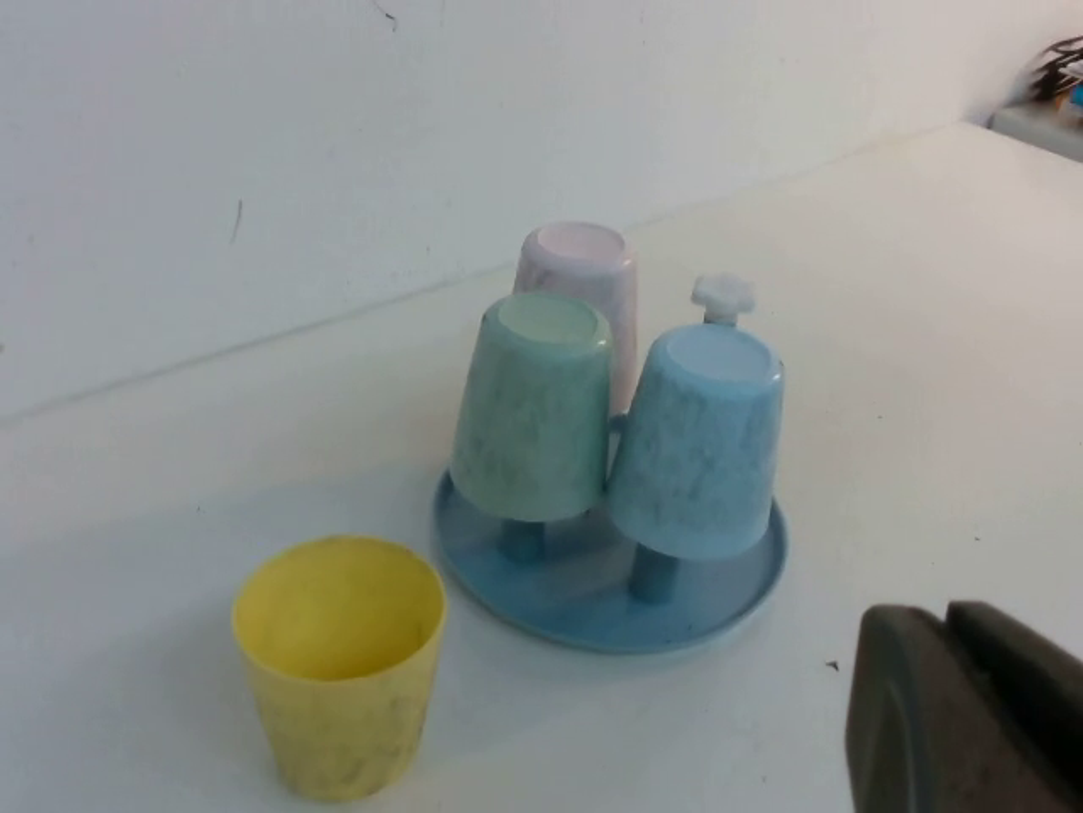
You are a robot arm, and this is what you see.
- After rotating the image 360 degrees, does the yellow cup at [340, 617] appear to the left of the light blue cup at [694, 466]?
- yes
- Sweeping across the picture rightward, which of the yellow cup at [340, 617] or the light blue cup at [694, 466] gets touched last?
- the light blue cup
